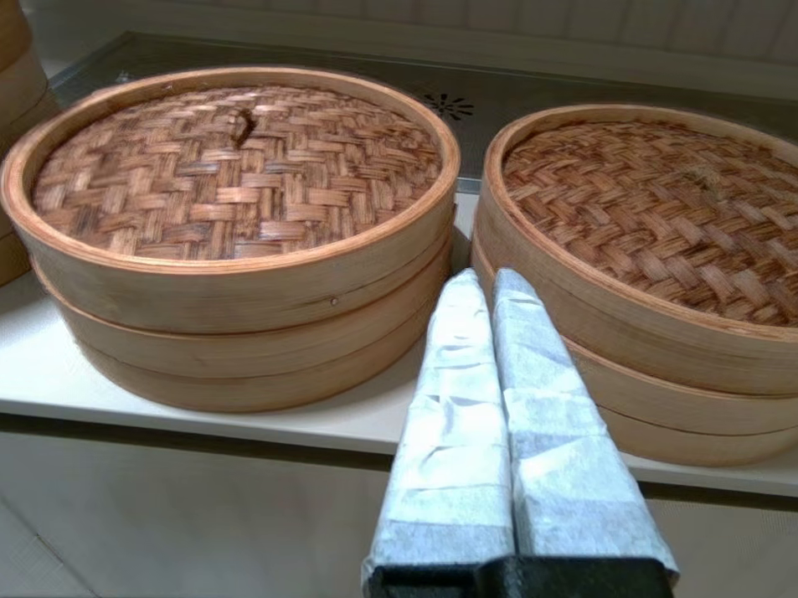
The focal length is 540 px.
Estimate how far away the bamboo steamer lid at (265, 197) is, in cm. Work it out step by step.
Actual size ≈ 24.5 cm
Edge pixels: (10, 216), (454, 184)
Apparent size = √((454 − 10)² + (216 − 184)²) = 445 px
Distance from the camera = focal length × actual size / apparent size = 540 × 24.5 / 445 = 29.7 cm
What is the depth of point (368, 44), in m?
0.863
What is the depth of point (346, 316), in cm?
31.1
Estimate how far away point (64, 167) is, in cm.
33.7
